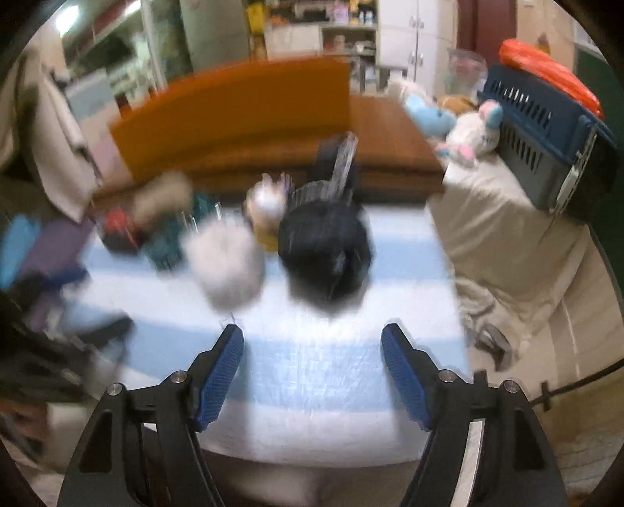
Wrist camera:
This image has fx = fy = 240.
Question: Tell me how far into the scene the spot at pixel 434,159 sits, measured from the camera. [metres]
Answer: 0.165 metres, roughly.

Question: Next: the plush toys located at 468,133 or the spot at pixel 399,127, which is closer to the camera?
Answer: Looks like the spot at pixel 399,127.

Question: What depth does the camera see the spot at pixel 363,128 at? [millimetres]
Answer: Somewhere near 202 millimetres.

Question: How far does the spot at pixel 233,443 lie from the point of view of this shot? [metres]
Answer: Estimated at 0.096 metres.

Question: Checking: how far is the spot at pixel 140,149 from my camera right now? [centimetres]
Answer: 17.0 centimetres.

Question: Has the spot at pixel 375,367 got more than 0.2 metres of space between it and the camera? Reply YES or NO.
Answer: NO

